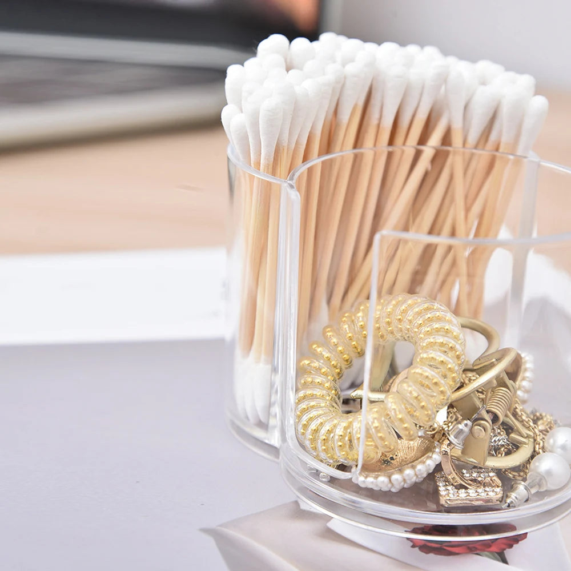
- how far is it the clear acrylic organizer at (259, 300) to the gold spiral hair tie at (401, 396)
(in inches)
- Around 1.8 inches.
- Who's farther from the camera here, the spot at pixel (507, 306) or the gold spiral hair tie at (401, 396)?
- The spot at pixel (507, 306) sits farther back.
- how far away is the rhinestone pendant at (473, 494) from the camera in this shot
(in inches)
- About 9.5 inches from the camera.
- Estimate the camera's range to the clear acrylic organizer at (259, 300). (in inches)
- Looks like 10.4 inches.
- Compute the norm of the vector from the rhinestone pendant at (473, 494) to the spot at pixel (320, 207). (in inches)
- Looks like 2.8 inches.
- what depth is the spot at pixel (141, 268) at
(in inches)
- 13.8 inches from the camera.
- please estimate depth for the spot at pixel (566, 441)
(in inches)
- That's 10.0 inches.
